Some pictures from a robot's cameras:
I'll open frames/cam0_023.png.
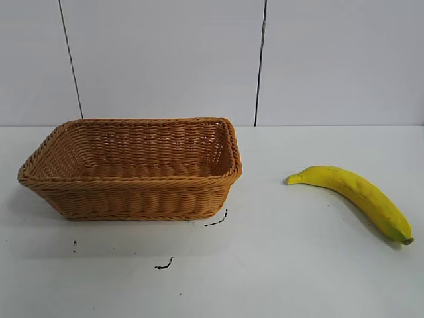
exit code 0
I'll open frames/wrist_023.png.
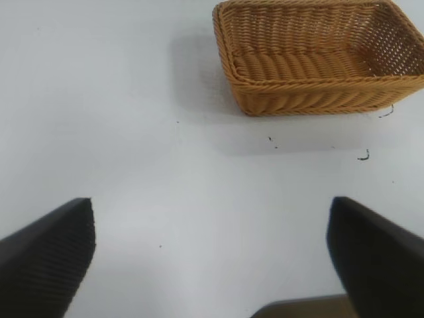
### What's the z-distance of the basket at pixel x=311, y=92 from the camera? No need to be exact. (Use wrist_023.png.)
14 in

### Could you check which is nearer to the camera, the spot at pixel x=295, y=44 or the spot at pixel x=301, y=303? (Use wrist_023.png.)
the spot at pixel x=301, y=303

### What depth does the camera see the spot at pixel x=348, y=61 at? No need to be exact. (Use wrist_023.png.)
19 in

